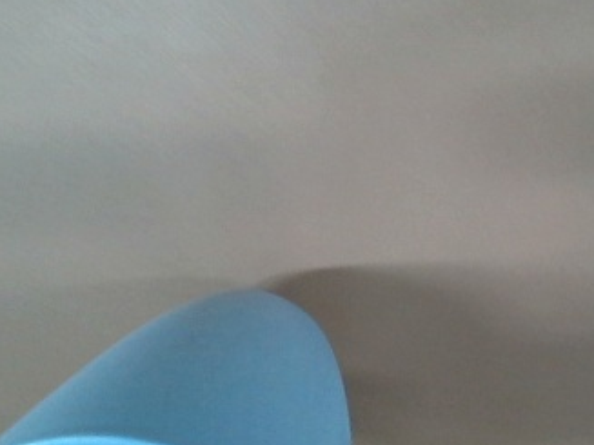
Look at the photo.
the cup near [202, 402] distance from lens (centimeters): 12.2
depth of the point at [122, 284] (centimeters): 25.5
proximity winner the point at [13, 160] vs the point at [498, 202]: point at [498, 202]
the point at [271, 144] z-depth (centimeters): 22.8
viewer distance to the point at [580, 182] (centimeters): 20.5
